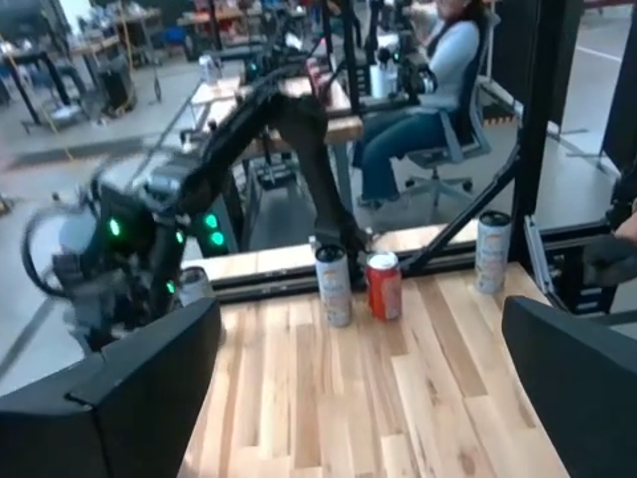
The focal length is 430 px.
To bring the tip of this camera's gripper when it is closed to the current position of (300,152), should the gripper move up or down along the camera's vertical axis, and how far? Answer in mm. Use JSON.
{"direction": "up", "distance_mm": 160}

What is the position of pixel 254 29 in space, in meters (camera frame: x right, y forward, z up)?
(-0.475, 3.197, 1.550)

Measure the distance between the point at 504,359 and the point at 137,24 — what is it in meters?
6.130

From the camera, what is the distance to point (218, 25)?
11.129 ft

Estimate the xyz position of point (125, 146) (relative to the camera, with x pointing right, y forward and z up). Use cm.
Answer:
(-202.0, 453.0, 96.5)

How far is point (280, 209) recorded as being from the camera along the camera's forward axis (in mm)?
2829

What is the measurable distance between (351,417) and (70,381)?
2.120 feet

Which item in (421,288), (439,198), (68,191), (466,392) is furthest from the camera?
(68,191)

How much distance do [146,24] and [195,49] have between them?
2.103ft

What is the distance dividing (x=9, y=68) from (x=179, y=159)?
5974 millimetres

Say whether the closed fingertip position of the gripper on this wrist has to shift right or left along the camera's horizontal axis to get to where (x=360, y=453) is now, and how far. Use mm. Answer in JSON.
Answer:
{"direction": "right", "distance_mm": 47}

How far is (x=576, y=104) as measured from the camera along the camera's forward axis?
377.9 cm

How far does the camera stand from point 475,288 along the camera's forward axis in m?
0.854

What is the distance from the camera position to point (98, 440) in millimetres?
60

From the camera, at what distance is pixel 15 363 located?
2.109 meters

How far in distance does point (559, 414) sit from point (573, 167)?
138.93 inches

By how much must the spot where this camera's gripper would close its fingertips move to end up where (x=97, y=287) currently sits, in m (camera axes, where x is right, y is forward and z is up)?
(-0.232, 0.320, -0.028)

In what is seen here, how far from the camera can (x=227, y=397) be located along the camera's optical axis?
71.8 cm

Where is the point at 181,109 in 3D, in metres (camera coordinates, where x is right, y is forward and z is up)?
(-1.676, 5.286, 1.581)

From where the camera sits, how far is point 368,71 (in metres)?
1.993

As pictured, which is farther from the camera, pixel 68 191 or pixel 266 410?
pixel 68 191

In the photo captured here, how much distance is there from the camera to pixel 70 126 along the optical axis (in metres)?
5.425

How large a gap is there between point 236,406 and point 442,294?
0.442m

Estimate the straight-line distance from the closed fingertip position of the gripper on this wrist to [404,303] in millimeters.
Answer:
762

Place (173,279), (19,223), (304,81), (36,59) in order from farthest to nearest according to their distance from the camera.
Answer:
1. (36,59)
2. (19,223)
3. (304,81)
4. (173,279)

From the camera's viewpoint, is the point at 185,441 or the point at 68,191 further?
the point at 68,191

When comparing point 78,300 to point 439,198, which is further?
point 439,198
